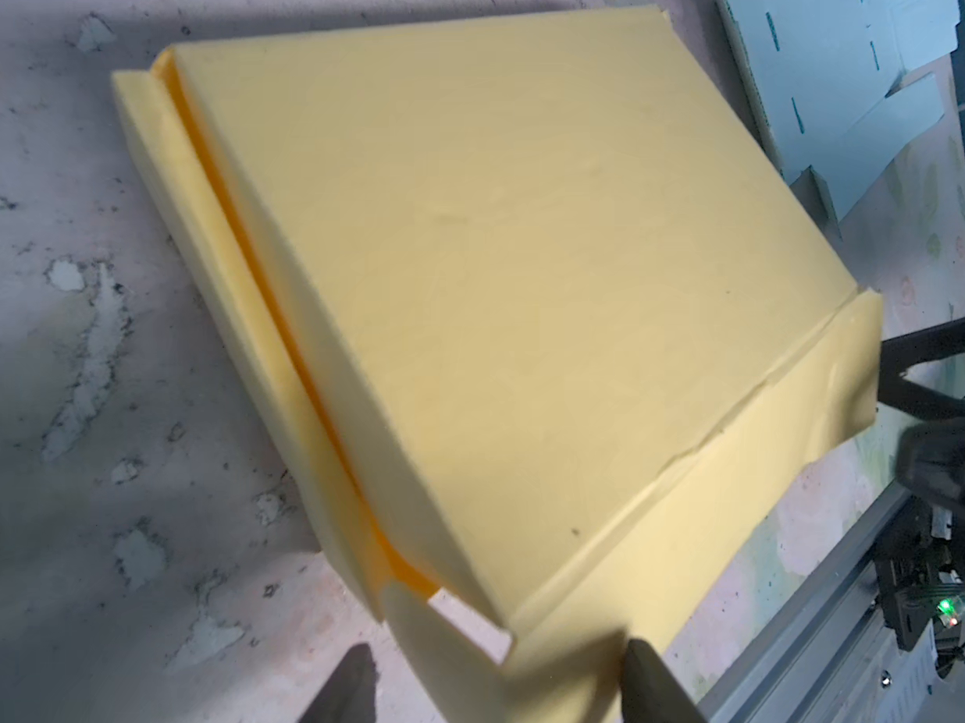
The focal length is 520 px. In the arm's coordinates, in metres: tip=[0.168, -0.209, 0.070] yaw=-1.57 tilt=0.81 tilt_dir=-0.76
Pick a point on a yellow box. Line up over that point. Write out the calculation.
Yellow box: at (543, 314)
Where the gripper would land: (489, 667)
Gap right in the image: about 0.008 m
Gap up in the image: about 0.060 m
Image right, in the arm's axes = (cos(yaw), sin(yaw)) = (cos(-1.57), sin(-1.57)) = (0.001, -1.000)
Image up, in the arm's axes = (-sin(yaw), cos(yaw)) = (1.000, 0.001)
Move = gap right * image right + gap up * image up = 0.008 * (0.001, -1.000) + 0.060 * (1.000, 0.001) = (0.060, -0.008) m
Target = tip + move = (0.168, -0.209) + (0.060, -0.008) = (0.228, -0.217) m
Distance to move = sqrt(0.060^2 + (-0.008)^2) = 0.061 m
Lined up before moving (within 0.02 m)? 0.061 >= 0.02, so no
